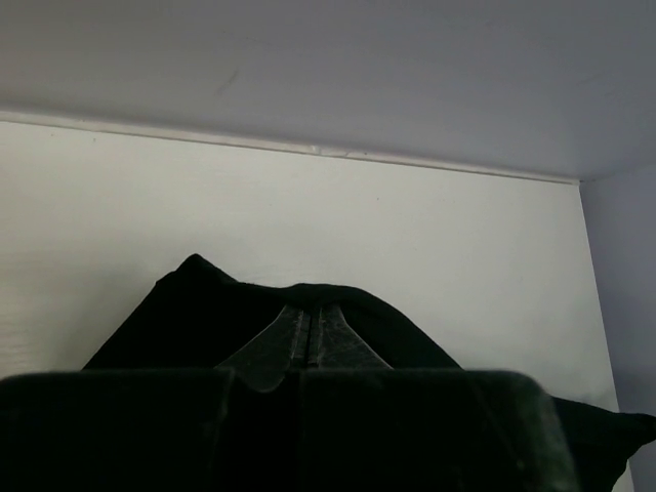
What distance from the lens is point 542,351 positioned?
0.512 meters

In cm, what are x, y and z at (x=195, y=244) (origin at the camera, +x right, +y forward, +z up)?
(-9.4, 27.7, 0.5)

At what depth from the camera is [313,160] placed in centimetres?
34.6

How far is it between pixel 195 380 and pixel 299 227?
0.973 feet

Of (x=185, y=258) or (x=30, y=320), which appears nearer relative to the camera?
(x=30, y=320)

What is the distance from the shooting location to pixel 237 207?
299 mm

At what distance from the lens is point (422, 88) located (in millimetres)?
269

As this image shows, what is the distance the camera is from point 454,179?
45.7 centimetres

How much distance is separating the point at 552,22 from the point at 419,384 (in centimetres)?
24.7

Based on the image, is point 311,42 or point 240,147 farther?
point 240,147

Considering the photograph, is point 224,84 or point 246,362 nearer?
point 246,362

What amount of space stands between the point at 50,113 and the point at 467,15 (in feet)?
0.794

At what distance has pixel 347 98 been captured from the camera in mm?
272

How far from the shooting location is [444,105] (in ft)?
0.986

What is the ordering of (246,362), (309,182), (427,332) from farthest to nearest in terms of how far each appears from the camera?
(427,332) → (309,182) → (246,362)

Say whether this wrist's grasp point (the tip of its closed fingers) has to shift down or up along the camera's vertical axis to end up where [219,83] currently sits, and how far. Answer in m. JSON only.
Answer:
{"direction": "up", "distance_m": 0.115}

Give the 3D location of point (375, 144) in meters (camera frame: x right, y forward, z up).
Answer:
(0.041, 0.369, 0.099)

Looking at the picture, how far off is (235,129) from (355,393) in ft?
0.970

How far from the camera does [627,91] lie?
0.316m

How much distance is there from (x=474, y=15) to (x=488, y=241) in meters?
0.322

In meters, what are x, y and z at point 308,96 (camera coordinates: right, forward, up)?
(-0.015, 0.262, 0.102)

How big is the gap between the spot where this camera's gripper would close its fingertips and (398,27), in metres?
0.144

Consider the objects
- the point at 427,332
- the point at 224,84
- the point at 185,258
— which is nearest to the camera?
the point at 224,84

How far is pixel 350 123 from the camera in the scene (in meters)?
0.316

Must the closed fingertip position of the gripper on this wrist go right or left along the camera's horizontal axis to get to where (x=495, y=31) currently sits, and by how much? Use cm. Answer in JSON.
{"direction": "right", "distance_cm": 9.4}

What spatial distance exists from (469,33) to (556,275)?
1.489 feet

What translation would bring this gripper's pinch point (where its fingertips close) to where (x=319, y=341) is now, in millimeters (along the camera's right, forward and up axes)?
(3, -56, -5)
